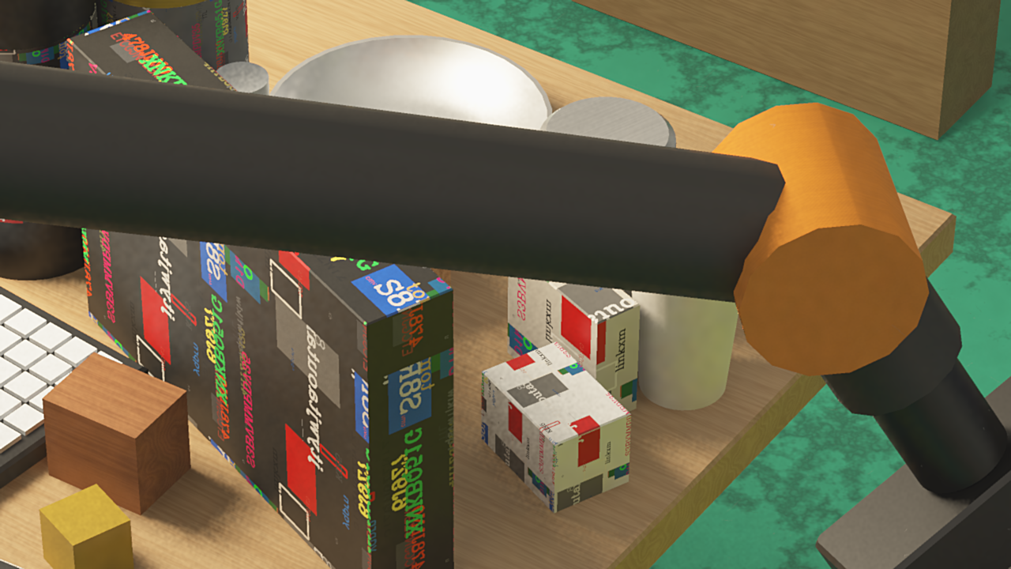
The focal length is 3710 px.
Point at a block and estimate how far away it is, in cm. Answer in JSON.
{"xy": [117, 432], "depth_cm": 188.3}
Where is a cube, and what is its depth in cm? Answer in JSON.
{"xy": [86, 533], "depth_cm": 185.0}
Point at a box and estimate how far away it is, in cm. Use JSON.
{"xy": [289, 356], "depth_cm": 182.8}
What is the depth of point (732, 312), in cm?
194.6
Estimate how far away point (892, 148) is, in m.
3.431
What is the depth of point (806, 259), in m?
1.362
